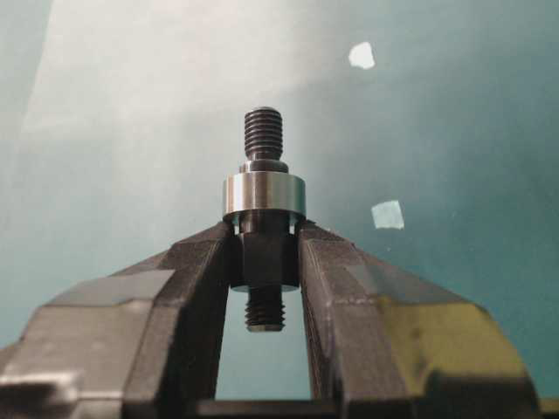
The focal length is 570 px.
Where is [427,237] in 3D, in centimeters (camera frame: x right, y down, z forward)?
(5.4, 0.7, 20.1)

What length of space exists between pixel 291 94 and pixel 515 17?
92mm

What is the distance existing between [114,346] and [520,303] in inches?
6.12

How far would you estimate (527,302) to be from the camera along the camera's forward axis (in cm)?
18.5

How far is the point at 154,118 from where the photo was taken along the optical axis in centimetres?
25.4

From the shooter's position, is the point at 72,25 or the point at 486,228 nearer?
the point at 486,228

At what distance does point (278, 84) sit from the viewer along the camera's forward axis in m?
0.241

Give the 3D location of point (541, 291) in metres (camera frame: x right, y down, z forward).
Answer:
(0.087, 0.024, 0.185)

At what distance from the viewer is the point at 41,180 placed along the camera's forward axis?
0.260 metres

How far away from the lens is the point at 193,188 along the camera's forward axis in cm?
23.5

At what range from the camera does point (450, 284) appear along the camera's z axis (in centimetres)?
19.4

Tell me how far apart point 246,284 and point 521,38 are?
0.150 meters

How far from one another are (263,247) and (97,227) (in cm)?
11.9

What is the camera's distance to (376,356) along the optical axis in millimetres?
67

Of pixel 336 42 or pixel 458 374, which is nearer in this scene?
pixel 458 374

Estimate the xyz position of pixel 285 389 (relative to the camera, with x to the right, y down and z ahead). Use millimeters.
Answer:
(3, 60, 198)

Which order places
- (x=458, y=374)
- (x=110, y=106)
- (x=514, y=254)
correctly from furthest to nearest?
(x=110, y=106) > (x=514, y=254) > (x=458, y=374)

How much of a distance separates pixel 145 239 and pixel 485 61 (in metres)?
0.151

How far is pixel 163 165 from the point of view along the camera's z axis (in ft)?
0.799

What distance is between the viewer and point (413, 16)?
0.233m

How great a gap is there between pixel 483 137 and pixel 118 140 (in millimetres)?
155

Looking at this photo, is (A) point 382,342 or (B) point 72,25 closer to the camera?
(A) point 382,342

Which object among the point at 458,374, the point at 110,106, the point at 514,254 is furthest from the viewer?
the point at 110,106
